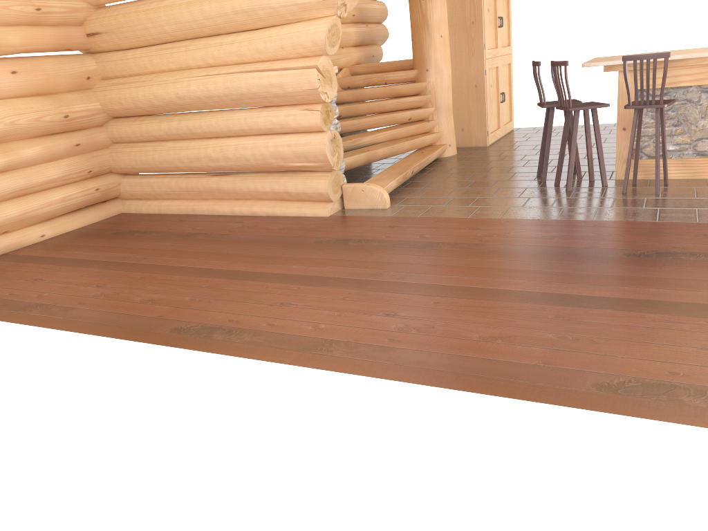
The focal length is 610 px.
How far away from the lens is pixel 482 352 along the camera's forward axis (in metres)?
3.33

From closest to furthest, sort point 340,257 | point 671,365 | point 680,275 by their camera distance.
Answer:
1. point 671,365
2. point 680,275
3. point 340,257

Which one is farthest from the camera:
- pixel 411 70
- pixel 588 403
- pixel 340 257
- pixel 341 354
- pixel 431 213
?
pixel 411 70

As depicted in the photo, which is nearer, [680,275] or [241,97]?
[680,275]

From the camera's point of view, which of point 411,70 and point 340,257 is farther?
point 411,70

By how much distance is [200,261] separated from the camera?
18.1 feet

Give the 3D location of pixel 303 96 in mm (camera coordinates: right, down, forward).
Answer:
(-511, -1722, 6247)

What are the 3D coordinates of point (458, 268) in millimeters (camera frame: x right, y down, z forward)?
(784, 23, 4618)

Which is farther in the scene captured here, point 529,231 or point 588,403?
point 529,231

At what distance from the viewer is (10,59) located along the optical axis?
6.63 metres

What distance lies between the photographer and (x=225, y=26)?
21.4ft

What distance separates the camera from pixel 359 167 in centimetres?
919

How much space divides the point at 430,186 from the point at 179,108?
121 inches

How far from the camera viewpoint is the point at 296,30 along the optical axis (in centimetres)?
614

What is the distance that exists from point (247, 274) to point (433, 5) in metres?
5.53

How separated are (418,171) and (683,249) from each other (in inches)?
159

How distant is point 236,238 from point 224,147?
4.44 ft

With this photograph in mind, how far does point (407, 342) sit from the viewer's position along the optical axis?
3.55 m

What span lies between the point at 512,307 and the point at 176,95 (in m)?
4.73

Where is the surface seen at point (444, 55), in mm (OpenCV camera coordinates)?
(1311, -3049, 8910)

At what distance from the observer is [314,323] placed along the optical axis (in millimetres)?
3937

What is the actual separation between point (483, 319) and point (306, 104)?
11.7 feet

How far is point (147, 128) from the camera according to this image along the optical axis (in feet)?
24.0
